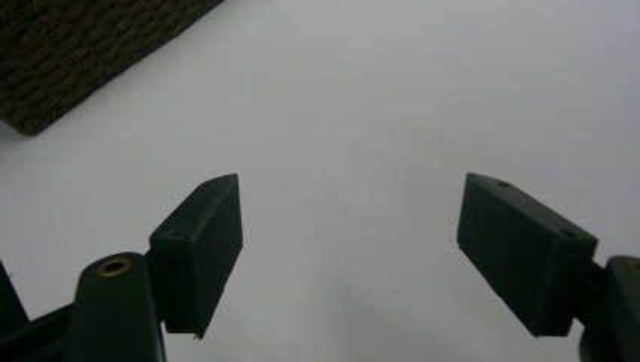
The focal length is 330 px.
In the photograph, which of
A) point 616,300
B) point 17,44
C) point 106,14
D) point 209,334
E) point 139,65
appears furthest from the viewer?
point 139,65

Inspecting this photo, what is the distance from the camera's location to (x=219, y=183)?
0.097 metres

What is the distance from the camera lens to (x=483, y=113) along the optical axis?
227 millimetres

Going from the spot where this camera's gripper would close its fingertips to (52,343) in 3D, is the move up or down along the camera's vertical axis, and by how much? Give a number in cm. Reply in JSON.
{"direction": "down", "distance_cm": 2.2}

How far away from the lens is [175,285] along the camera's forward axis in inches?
2.82

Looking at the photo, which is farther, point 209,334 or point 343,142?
point 343,142

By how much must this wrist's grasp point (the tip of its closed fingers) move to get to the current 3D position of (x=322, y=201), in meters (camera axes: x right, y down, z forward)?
(-0.007, 0.004, 0.101)

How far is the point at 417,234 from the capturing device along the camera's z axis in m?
0.188

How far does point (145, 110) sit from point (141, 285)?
296 millimetres

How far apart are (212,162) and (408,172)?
14.7 centimetres

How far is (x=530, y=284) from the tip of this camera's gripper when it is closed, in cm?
5.8

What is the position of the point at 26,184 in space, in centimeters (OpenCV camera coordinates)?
(-26.0, 0.3, 28.9)

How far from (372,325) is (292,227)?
0.245 ft

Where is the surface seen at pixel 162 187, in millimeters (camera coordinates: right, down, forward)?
(-120, 5, 250)

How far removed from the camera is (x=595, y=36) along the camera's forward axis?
0.810 feet

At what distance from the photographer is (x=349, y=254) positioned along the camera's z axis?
19.0 cm

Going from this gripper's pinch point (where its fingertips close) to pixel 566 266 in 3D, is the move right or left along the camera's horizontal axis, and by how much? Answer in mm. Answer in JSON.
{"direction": "right", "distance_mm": 38}

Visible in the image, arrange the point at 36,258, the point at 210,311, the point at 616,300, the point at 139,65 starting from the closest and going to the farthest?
the point at 616,300, the point at 210,311, the point at 36,258, the point at 139,65

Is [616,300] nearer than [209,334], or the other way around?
[616,300]

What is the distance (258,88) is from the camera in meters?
0.294

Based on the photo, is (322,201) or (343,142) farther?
(343,142)

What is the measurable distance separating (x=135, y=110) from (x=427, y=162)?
276 mm

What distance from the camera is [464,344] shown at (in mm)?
154

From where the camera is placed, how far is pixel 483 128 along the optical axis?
0.722 ft

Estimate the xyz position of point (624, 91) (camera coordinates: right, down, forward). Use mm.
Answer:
(203, -60, 216)

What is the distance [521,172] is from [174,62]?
340 millimetres

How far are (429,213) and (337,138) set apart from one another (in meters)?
0.087
